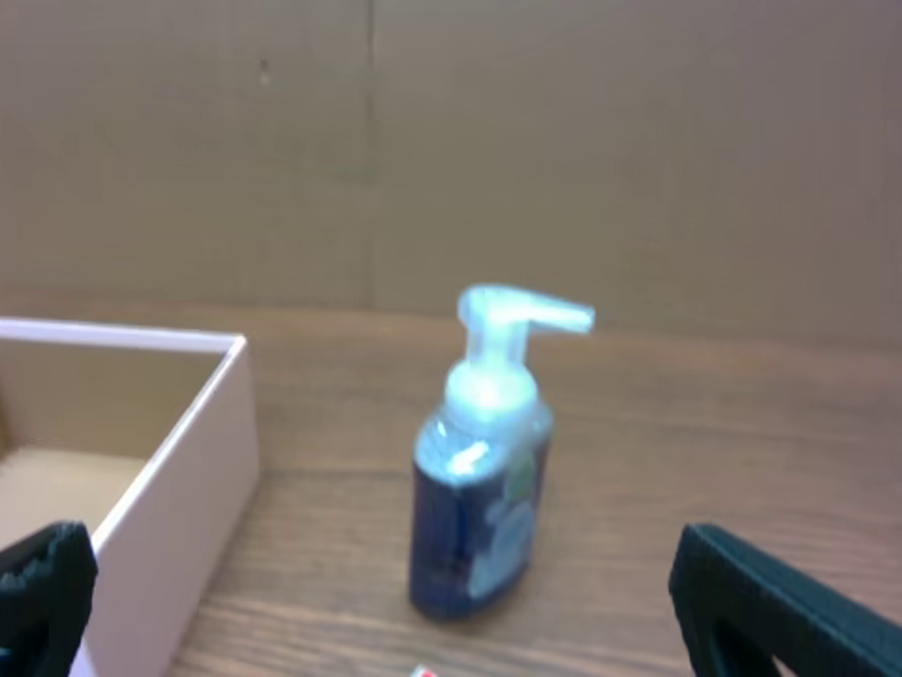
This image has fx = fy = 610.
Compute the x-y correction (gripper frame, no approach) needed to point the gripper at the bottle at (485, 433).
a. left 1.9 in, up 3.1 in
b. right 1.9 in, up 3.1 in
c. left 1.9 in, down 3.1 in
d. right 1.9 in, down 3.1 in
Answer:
d
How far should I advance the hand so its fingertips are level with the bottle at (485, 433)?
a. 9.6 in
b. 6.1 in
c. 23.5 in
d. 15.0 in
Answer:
b
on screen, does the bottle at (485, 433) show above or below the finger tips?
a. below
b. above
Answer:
b
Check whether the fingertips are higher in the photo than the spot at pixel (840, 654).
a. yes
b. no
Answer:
a
